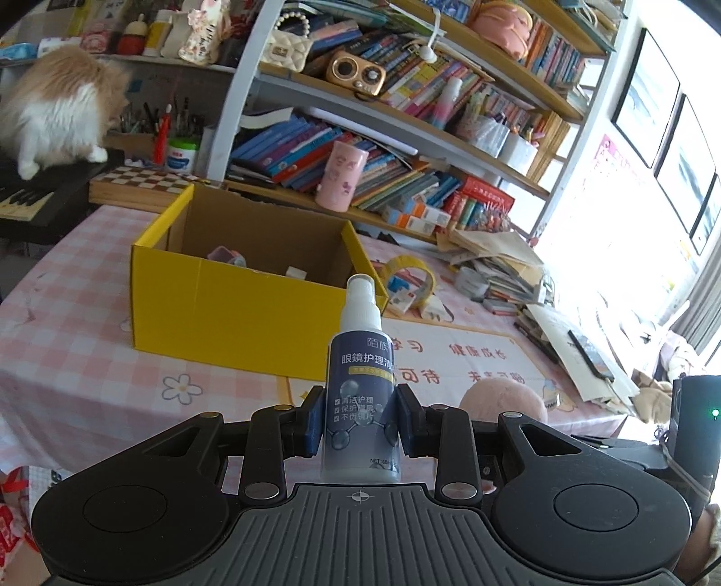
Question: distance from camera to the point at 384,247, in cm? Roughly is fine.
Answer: around 83 cm

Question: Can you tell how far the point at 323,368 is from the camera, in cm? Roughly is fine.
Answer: around 35 cm

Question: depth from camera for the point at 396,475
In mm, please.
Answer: around 106 mm

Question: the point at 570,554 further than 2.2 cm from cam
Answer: yes

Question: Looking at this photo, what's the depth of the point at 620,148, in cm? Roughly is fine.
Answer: around 116 cm

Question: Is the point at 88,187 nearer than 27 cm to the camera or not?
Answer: no

